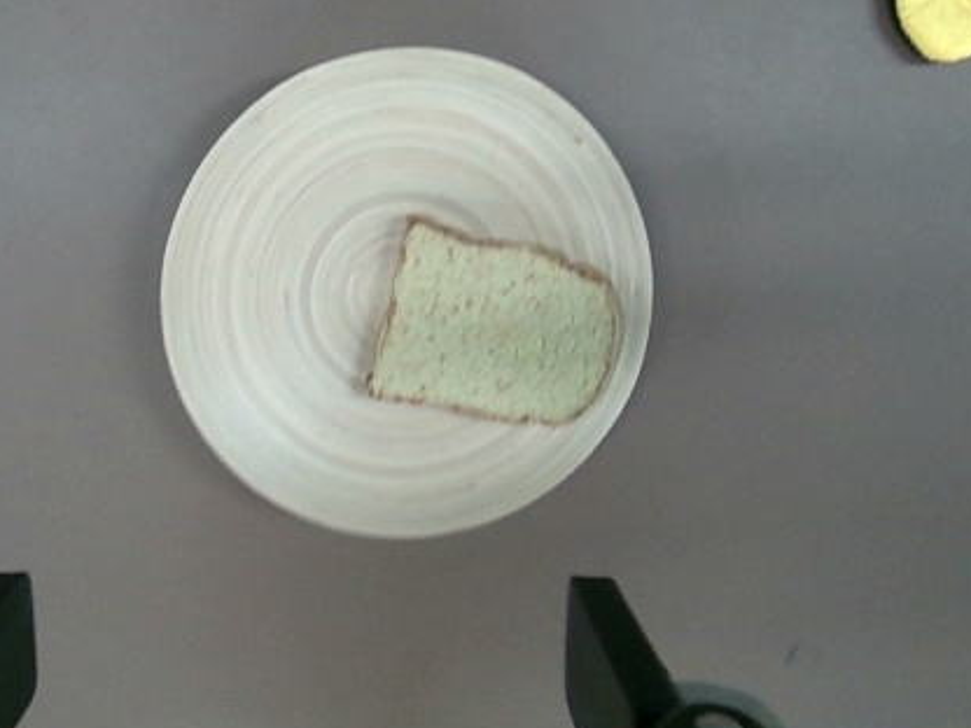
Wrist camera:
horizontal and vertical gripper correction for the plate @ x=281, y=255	left: 38 mm, up: 47 mm
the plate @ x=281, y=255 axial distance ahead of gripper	407 mm
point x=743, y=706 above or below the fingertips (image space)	below
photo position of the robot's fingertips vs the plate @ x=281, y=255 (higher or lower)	lower
